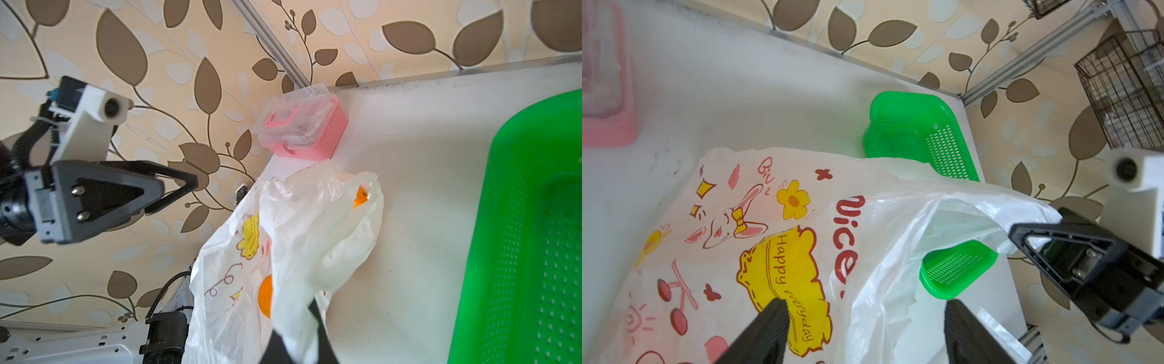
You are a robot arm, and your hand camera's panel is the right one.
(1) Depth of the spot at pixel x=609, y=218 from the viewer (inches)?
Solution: Approximately 10.1 inches.
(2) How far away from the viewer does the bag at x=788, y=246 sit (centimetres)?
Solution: 19.3 centimetres, roughly.
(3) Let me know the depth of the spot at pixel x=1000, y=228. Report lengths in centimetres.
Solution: Approximately 24.0 centimetres.
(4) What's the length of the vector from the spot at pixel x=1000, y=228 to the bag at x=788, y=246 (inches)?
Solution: Looks like 8.1 inches.
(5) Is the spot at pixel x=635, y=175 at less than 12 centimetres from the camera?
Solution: nope
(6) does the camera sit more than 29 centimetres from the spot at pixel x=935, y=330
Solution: yep
